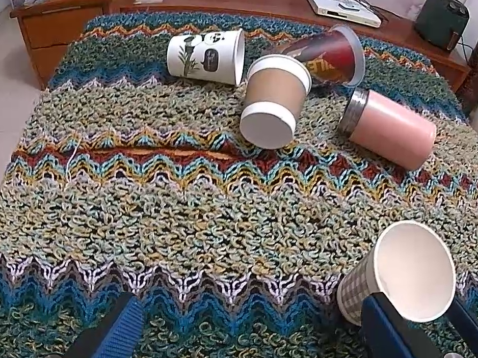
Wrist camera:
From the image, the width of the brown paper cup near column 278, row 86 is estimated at 5.6 cm.
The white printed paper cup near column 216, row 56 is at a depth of 32.5 cm.
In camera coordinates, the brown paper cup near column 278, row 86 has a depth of 29.1 cm.
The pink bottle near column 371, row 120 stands 6.1 cm high.
